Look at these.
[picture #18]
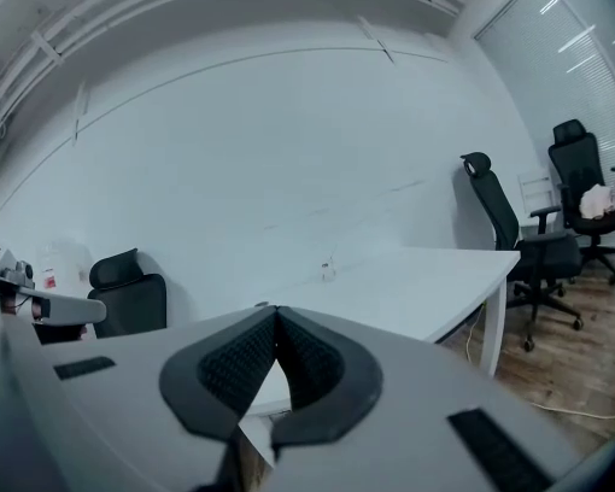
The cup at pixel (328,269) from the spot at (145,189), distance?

It's about 104.4 cm.

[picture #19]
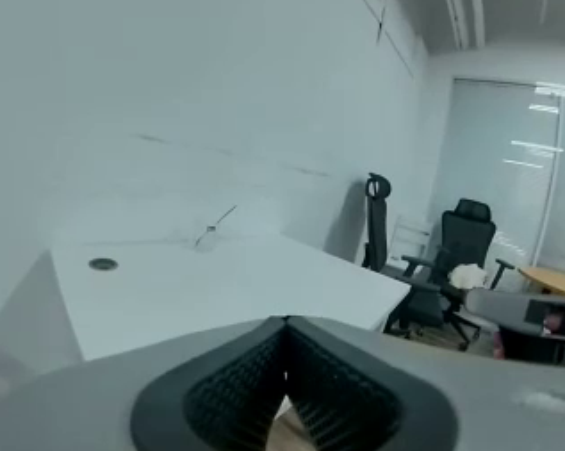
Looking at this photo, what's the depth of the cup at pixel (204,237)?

The cup at pixel (204,237) sits about 82.3 cm away.

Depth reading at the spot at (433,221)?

Close to 252.5 cm.

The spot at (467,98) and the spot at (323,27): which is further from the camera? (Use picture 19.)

The spot at (467,98) is farther.

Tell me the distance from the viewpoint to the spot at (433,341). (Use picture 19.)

Depth: 193.4 cm.

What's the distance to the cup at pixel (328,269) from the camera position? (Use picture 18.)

The cup at pixel (328,269) sits about 80.5 cm away.

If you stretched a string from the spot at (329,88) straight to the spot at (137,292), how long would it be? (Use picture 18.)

Around 158.2 cm, point to point.

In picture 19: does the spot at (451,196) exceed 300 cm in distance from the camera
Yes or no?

No

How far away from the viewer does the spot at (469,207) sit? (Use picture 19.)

216.5 cm, roughly.

